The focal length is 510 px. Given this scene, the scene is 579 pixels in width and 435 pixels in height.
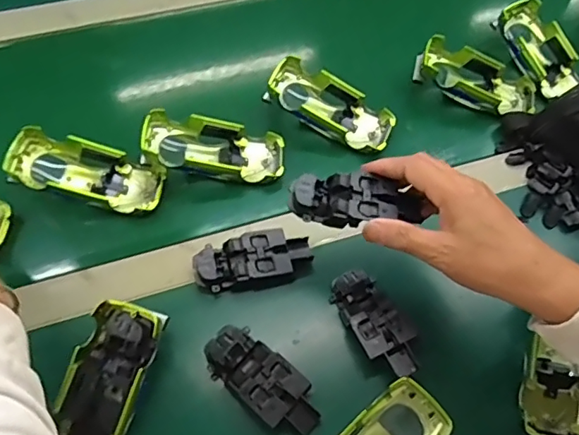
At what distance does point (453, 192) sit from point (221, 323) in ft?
0.72

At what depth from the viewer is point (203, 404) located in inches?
16.00

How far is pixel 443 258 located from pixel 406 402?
0.12 meters

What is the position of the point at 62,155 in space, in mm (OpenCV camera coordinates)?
(-215, -58, 501)

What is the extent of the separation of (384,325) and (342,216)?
103 millimetres

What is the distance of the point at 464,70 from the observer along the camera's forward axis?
1.865 ft

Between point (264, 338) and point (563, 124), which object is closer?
point (264, 338)

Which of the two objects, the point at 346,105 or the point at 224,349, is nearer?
the point at 224,349

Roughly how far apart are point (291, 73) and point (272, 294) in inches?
9.33

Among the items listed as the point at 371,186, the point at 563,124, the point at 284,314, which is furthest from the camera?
the point at 563,124

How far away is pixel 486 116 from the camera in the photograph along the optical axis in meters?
0.56

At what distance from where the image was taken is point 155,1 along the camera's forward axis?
64.6 cm

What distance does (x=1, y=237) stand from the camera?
0.47 m

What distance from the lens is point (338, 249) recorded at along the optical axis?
472 mm

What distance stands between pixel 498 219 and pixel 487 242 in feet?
0.06

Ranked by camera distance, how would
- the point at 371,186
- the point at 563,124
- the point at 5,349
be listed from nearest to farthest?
the point at 5,349, the point at 371,186, the point at 563,124

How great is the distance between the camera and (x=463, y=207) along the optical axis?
13.29 inches

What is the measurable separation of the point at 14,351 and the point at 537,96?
0.55m

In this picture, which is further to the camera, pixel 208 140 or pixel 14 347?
pixel 208 140

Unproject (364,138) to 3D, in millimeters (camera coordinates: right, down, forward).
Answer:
(79, -83, 540)

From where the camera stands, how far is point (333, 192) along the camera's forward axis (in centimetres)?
39.6

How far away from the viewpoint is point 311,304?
0.45 metres

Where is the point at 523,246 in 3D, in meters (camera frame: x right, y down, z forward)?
(0.152, 0.019, 0.326)
